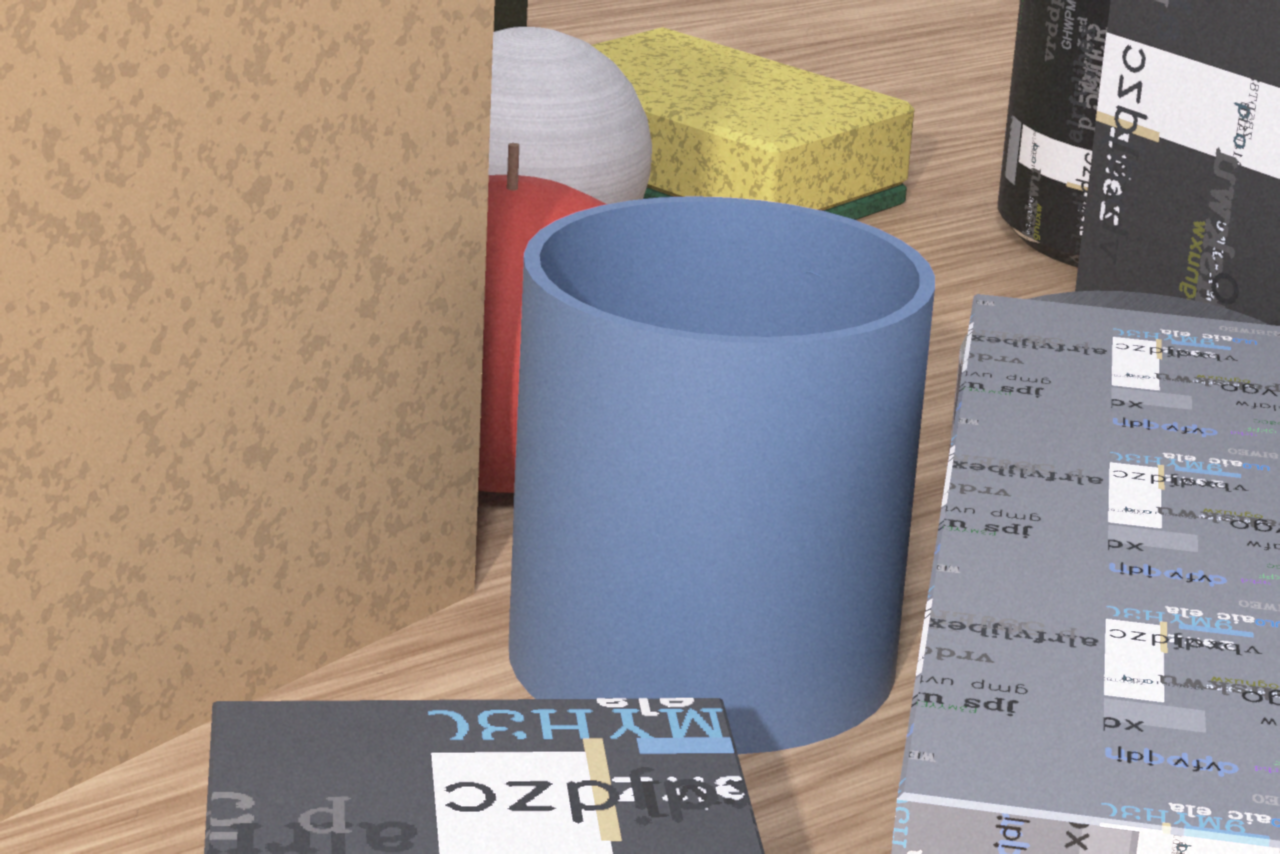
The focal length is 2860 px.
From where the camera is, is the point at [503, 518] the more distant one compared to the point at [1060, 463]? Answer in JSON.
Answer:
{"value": true}
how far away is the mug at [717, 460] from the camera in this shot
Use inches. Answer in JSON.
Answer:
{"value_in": 20.5}
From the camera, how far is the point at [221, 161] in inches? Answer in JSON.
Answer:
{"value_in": 19.9}
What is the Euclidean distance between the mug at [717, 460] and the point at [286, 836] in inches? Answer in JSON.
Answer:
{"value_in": 4.4}
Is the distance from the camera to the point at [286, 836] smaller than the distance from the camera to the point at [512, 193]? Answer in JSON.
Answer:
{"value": true}
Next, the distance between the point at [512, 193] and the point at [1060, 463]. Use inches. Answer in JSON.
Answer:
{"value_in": 6.6}
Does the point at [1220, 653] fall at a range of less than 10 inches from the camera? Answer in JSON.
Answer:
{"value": false}
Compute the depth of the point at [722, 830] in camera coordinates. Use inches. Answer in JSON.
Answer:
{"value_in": 18.5}
